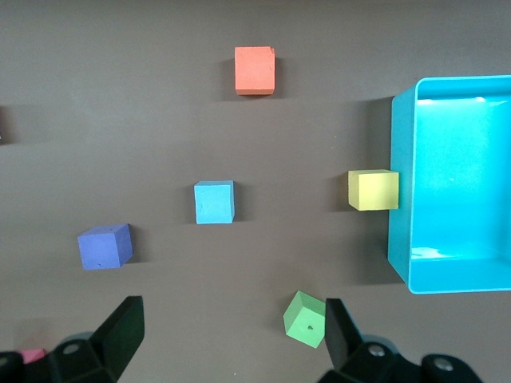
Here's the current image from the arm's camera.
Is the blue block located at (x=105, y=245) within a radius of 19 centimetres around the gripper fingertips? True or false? false
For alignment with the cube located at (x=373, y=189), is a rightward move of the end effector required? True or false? true
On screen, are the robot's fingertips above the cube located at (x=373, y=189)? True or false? false
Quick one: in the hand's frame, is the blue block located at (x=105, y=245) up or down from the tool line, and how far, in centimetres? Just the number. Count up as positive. -6.5
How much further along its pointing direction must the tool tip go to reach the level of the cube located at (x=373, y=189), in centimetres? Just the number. 32.6
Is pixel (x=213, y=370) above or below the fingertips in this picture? below
